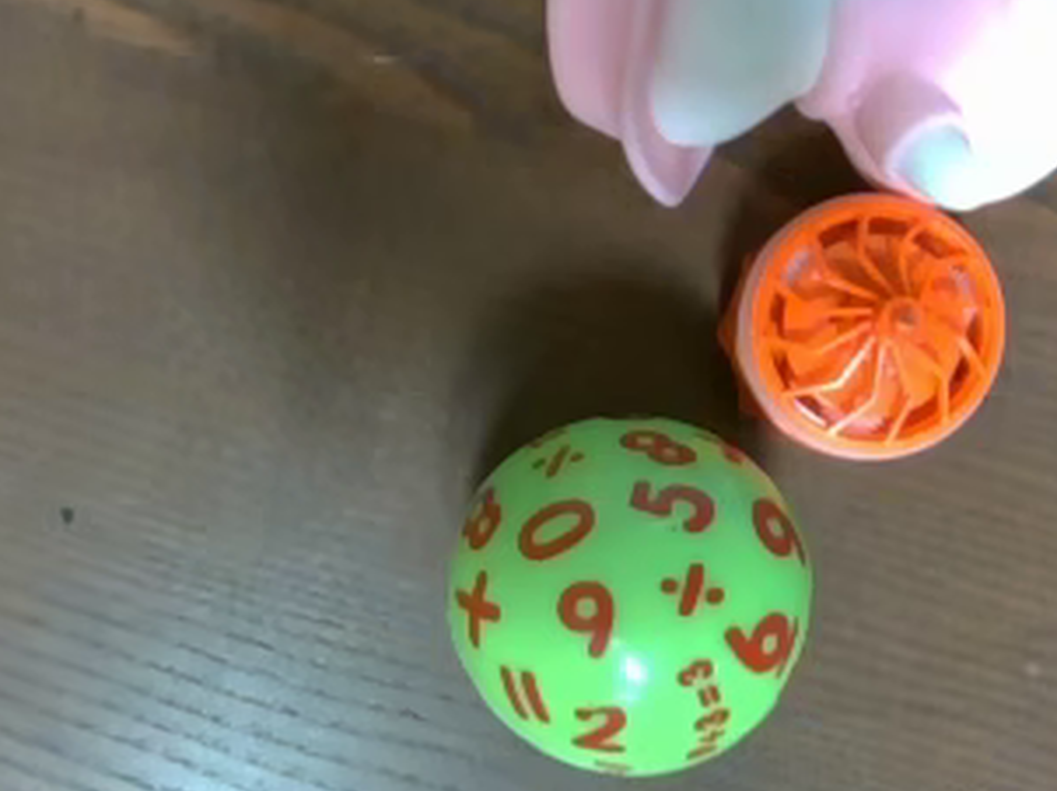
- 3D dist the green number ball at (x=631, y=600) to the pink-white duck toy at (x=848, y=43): 10.8 centimeters
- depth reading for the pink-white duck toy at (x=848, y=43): 20.2 centimeters
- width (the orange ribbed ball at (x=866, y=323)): 5.2 centimeters
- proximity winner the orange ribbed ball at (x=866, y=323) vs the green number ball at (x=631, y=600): The green number ball
